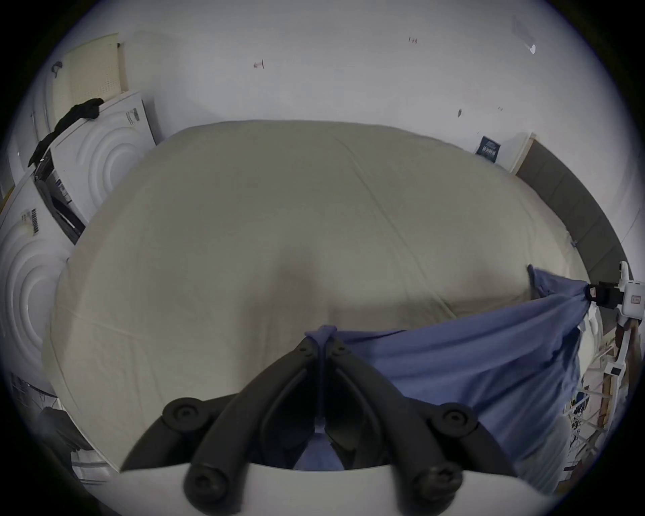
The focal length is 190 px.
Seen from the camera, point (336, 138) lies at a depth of 51.3 cm.
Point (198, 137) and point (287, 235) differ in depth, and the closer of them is point (287, 235).
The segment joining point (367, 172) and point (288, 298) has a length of 32.4 cm.
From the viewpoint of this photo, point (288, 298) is 21.7 cm away.
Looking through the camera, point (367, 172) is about 38.8 cm away.
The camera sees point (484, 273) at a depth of 25.4 cm.
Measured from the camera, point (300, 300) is 21.6 cm away.
